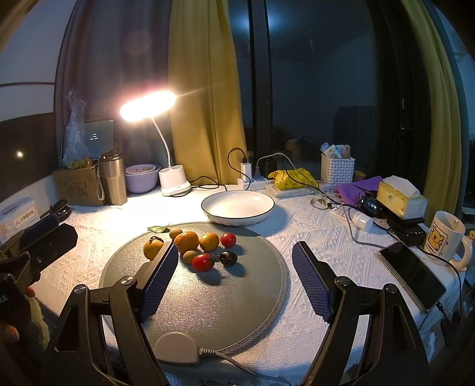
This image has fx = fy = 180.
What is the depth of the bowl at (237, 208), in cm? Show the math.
True size ≈ 17.2 cm
Opposite edges: (202, 209), (274, 206)
Apparent size = sqrt((274 - 202)^2 + (209 - 206)^2) = 72 px
Depth = focal length * true size / apparent size = 180 * 17.2 / 72 = 43.0 cm
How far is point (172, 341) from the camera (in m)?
0.14
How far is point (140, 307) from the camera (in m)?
0.06
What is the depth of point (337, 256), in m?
0.28
